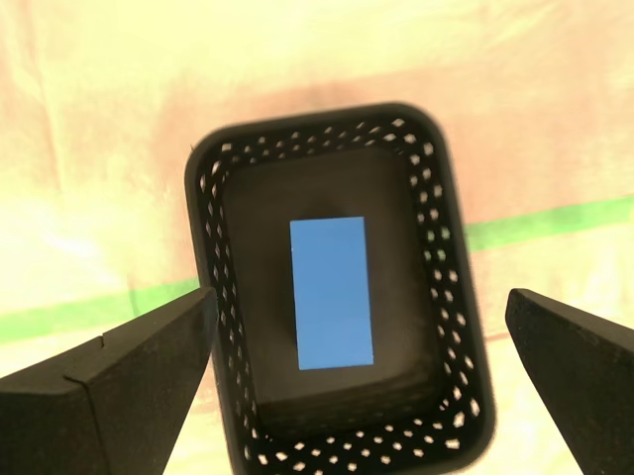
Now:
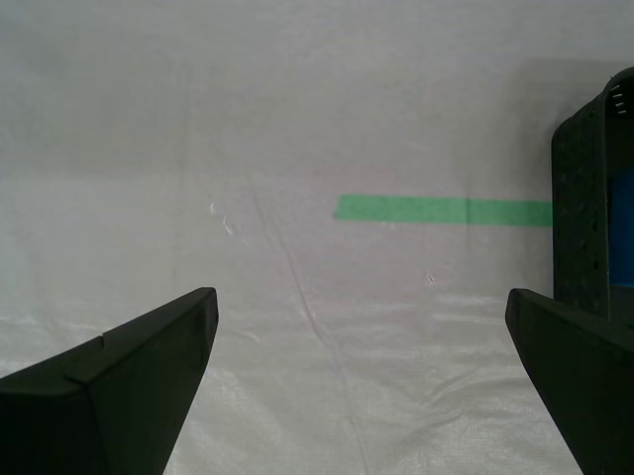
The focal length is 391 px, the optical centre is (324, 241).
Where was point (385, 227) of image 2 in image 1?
[46, 342]
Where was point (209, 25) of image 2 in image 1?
out of view
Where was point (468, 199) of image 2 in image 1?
[132, 291]
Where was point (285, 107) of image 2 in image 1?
out of view
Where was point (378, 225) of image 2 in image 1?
[38, 341]
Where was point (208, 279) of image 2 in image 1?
out of view
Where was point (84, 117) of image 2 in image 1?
out of view
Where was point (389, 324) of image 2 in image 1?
hidden
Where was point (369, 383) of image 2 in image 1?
out of view
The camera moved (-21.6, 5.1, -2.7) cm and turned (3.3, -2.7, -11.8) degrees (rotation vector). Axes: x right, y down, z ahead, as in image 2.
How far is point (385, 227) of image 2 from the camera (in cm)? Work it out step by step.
Same point in image 1: (46, 342)
Lens distortion: small
With the camera's turn undone = (46, 342) rotated by (-3.3, 2.7, 11.8) degrees = (53, 306)
Shift in x = 53 - 385 = -332 px
Pixels from centre = 53 - 324 = -271 px
Depth = (focal length * move right - pixels from centre * move ahead) / shift = (391 * (-21.6) - (-271) * (-2.7)) / (-332) = (-8445.6 - 731.7) / (-332) = -9177.3 / (-332) = 27.6 cm
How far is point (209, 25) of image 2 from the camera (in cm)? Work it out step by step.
Same point in image 1: out of view, so can't triangulate
Depth: about 28.6 cm
